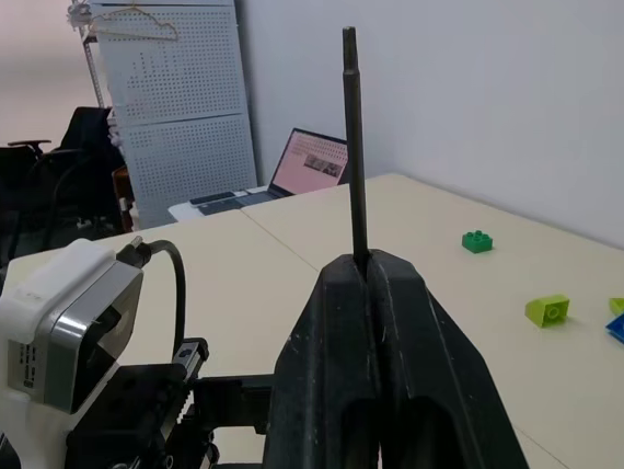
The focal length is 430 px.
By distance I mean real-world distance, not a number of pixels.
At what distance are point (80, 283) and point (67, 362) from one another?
0.079ft

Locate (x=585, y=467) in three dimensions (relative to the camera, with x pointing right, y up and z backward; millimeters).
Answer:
(195, -166, -299)

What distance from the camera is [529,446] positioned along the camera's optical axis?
1.036 feet

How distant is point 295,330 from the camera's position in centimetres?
7.2

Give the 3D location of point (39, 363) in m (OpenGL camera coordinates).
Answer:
(-0.077, -0.037, -0.121)

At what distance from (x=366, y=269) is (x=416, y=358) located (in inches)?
1.17

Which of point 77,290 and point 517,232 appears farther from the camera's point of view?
point 517,232

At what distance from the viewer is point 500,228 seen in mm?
678

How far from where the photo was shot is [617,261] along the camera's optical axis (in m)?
0.56

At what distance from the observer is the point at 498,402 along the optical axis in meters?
0.06

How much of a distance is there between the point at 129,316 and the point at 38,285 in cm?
3.6

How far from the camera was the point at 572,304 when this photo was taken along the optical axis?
0.48 metres

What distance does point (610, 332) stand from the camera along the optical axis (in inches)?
16.94

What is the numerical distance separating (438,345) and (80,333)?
0.10 metres

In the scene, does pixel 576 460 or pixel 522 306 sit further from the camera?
pixel 522 306

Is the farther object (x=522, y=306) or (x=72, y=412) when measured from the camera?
(x=522, y=306)

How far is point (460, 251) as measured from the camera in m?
0.62

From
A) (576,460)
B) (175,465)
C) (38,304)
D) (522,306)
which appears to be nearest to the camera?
(38,304)

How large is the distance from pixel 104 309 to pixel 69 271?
0.70 inches

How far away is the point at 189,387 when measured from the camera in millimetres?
177

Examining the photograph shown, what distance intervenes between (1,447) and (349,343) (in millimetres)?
143

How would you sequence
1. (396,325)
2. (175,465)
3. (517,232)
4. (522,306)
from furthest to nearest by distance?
(517,232) > (522,306) > (175,465) > (396,325)

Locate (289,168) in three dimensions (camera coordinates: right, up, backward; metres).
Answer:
(-0.071, 0.213, -1.395)
